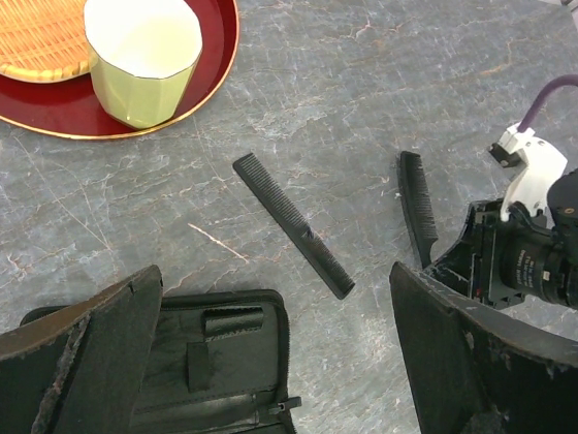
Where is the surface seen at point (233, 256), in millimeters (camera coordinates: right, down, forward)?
(-54, 39, 398)

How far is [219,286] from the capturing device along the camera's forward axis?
384 millimetres

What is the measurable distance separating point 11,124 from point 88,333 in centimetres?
34.3

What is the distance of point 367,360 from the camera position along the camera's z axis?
42.5cm

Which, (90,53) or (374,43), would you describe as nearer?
(90,53)

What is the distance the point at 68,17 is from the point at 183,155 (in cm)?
16.7

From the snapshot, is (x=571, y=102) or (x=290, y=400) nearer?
(x=290, y=400)

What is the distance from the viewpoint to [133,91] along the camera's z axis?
1.002 feet

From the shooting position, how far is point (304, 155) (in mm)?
460

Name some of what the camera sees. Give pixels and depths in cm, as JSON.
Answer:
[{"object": "open black zip case", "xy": [202, 389], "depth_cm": 34.2}]

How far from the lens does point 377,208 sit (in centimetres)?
48.0

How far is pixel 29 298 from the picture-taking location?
0.32m

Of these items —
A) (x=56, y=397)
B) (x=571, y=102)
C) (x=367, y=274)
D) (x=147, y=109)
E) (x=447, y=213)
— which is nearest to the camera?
(x=56, y=397)

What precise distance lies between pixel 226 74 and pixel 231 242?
172mm

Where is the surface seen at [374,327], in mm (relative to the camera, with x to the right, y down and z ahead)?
(92, 119, 438)

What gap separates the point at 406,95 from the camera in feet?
1.79

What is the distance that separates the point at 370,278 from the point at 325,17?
338 mm

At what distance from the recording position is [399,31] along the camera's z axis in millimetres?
575
